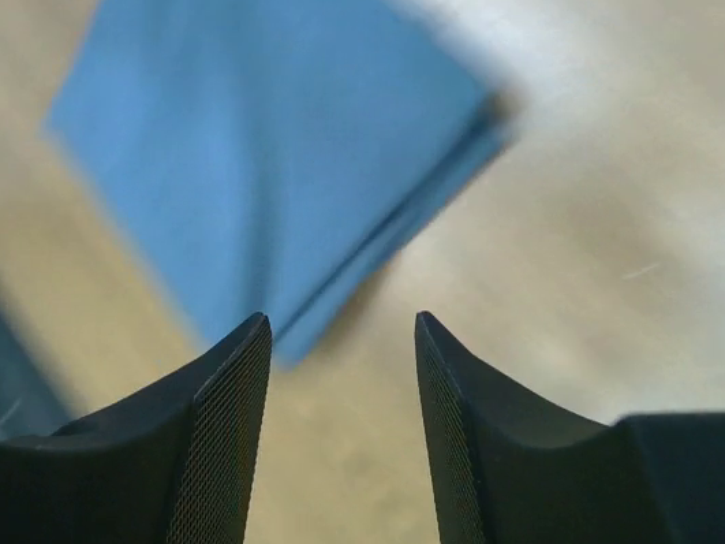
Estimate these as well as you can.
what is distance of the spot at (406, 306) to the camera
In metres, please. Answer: About 0.287 metres from the camera.
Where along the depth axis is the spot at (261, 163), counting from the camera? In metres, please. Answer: Approximately 0.294 metres.
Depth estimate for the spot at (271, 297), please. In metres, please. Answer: 0.294 metres or so.
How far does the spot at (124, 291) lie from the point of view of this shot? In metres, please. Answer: The depth is 0.396 metres.
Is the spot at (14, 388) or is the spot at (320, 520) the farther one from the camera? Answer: The spot at (14, 388) is farther.
